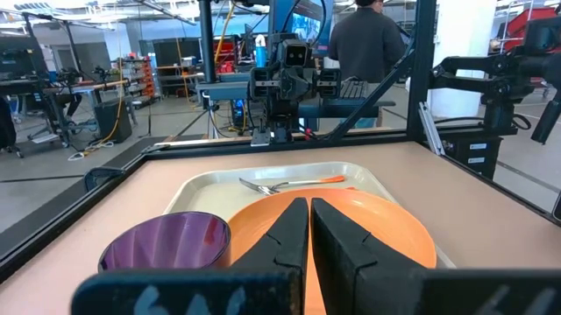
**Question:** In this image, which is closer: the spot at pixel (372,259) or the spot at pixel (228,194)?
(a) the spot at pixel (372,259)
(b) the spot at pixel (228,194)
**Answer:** (a) the spot at pixel (372,259)

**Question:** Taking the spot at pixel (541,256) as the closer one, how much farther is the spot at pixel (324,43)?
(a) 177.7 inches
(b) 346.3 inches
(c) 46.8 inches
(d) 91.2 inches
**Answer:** (c) 46.8 inches

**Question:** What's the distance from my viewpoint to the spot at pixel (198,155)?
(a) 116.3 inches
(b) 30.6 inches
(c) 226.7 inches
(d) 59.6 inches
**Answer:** (b) 30.6 inches

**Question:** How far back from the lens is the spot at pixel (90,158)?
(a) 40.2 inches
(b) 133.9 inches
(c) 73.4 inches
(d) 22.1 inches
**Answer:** (b) 133.9 inches

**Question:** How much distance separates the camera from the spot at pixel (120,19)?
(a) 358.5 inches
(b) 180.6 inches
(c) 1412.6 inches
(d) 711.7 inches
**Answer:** (b) 180.6 inches

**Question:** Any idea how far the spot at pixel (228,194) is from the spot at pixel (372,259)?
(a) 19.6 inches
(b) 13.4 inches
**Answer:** (a) 19.6 inches

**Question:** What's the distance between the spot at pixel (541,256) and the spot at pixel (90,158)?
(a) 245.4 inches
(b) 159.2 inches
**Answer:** (b) 159.2 inches

